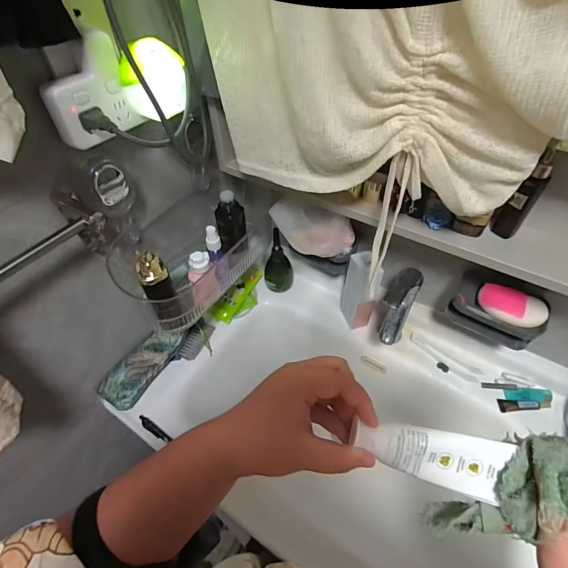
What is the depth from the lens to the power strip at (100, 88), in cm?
39.1
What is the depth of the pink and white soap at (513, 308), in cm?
53.0
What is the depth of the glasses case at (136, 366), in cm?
66.0
